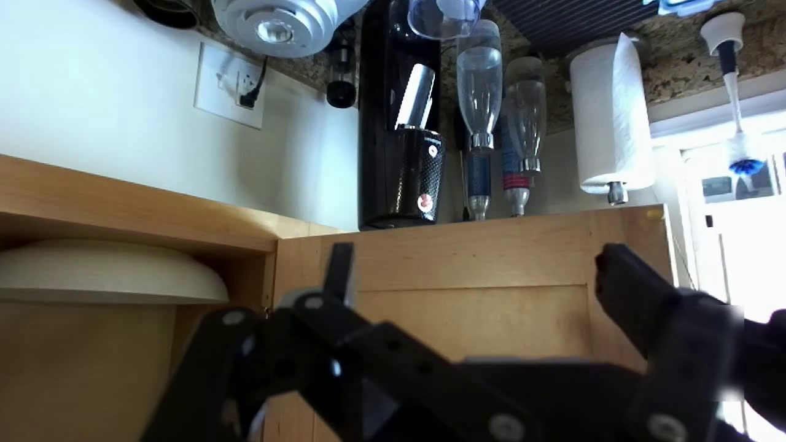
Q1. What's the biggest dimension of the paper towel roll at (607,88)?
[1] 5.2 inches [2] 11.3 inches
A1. 2

